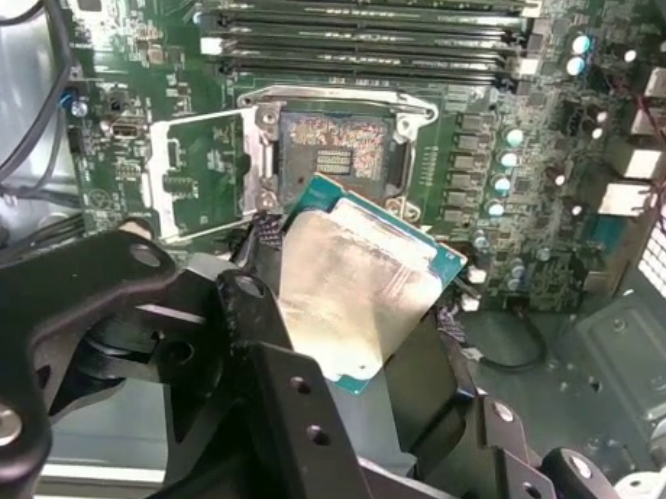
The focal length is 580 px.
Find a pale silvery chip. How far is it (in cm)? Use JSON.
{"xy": [353, 294], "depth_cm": 14.6}
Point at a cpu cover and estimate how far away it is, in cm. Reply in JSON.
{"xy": [203, 171], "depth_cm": 31.6}
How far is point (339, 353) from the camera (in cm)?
15.6
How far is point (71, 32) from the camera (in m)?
0.277
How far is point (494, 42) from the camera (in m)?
0.271
